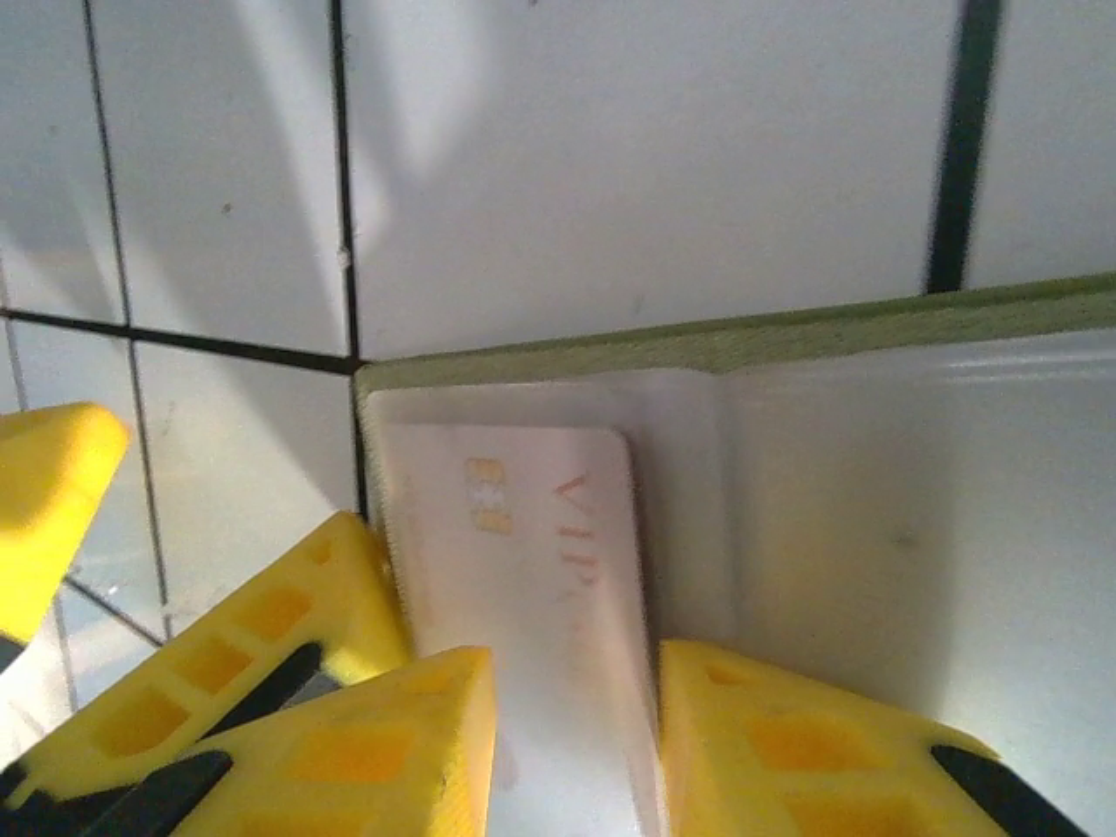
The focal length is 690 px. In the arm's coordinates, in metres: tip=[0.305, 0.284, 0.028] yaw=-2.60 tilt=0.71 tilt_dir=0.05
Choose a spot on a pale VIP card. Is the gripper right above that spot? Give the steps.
Pale VIP card: at (510, 518)
Going straight down, the gripper lands at: (616, 649)
Offset right in the image ≈ -0.019 m
Offset up in the image ≈ 0.017 m
Image right, in the arm's axes = (cos(yaw), sin(yaw)) = (cos(-2.60), sin(-2.60)) = (-0.857, -0.516)
Image up, in the arm's axes = (-sin(yaw), cos(yaw)) = (0.516, -0.857)
Move = offset right × image right + offset up × image up = -0.019 × (-0.857, -0.516) + 0.017 × (0.516, -0.857) = (0.025, -0.005) m
Goal = tip + move = (0.305, 0.284) + (0.025, -0.005) = (0.330, 0.279) m
Distance to move = √(0.025² + (-0.005)²) = 0.025 m
Lined up (within 0.02 m)? 0.025 ≥ 0.02, so no
